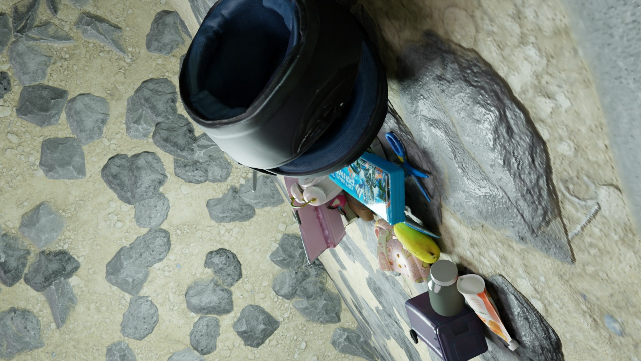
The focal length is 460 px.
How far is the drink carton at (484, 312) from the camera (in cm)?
71.3
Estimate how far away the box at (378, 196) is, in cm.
81.6
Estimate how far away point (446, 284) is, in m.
0.748
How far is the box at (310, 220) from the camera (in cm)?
114.6
